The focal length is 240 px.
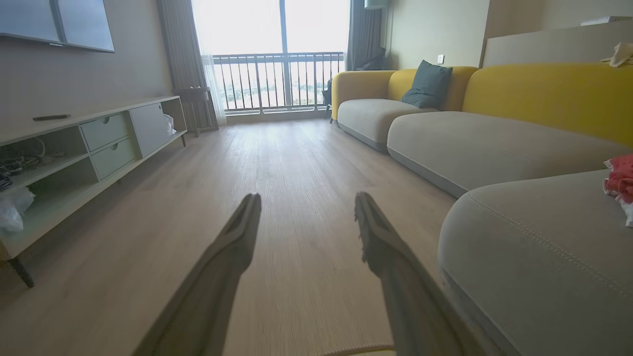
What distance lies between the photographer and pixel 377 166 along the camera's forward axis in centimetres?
166.0

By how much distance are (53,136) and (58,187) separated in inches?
9.34

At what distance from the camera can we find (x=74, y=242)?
3.190 ft

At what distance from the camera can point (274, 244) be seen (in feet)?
3.07

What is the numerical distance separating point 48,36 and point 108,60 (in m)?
0.59

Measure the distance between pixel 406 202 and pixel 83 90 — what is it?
200.8 cm

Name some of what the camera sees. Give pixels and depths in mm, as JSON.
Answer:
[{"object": "seat", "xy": [519, 238], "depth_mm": 460}]

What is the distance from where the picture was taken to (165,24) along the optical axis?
2.62 meters

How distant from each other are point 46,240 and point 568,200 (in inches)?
69.78

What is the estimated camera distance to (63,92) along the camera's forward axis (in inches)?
50.30

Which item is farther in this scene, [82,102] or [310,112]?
[310,112]

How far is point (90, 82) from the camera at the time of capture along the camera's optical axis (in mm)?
1490

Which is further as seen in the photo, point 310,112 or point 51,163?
point 310,112

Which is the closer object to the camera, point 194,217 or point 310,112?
point 194,217

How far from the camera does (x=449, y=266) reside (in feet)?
2.12

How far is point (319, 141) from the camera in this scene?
228.4 cm

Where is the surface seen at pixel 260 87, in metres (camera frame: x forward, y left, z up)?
(3.334, 0.747, 1.150)

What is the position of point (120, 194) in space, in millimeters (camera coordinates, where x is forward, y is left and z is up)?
(1374, 1128, -138)
